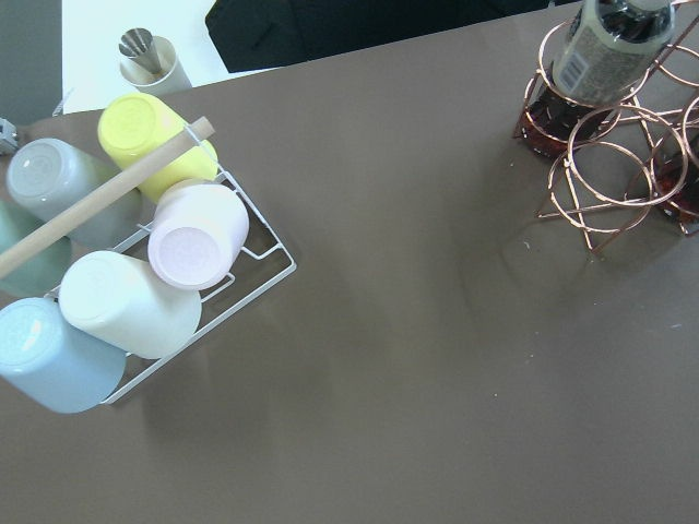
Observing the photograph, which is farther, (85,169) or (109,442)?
(109,442)

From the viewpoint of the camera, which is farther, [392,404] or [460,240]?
[460,240]

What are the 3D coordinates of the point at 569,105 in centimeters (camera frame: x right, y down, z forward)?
(17.8, -12.9, 41.1)

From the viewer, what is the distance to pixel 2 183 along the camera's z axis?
561 millimetres

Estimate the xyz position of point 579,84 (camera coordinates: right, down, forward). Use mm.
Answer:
(174, -137, 384)

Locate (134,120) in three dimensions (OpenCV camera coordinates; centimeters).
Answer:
(-16.2, -10.9, 38.3)

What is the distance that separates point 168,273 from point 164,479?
22.0cm

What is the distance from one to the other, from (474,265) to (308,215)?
17.1 cm

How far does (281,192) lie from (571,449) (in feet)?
1.182

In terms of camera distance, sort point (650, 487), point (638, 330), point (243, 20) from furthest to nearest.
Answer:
1. point (243, 20)
2. point (638, 330)
3. point (650, 487)

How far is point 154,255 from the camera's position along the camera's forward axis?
1.144 feet

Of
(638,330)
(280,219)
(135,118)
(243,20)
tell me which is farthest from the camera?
(243,20)

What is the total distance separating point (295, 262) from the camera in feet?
1.648

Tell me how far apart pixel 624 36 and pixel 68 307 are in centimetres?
41.2

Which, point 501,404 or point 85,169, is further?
point 501,404

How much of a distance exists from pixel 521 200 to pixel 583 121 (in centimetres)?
11.7

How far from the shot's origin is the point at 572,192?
19.40 inches

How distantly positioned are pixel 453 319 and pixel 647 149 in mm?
259

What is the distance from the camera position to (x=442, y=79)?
0.543m

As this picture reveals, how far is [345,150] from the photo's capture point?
1.743 feet

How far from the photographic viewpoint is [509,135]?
20.38 inches

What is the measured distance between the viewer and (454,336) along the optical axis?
0.467 meters

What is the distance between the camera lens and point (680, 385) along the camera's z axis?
436 millimetres
